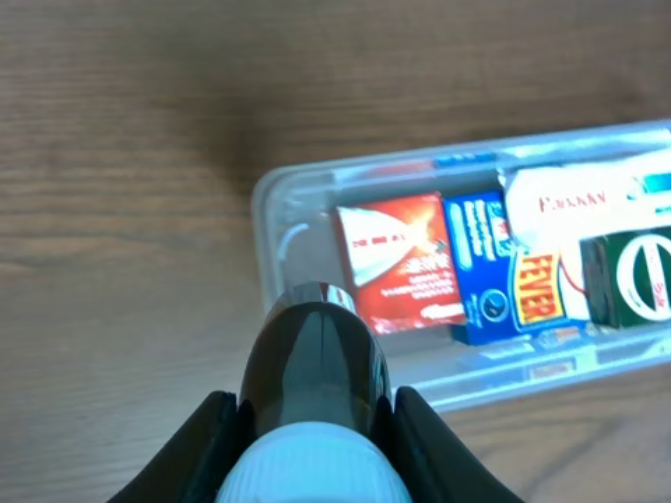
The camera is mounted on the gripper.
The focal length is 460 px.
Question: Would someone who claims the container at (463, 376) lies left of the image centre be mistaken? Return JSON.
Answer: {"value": "yes"}

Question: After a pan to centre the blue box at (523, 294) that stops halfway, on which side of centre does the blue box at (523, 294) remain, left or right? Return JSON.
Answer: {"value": "right"}

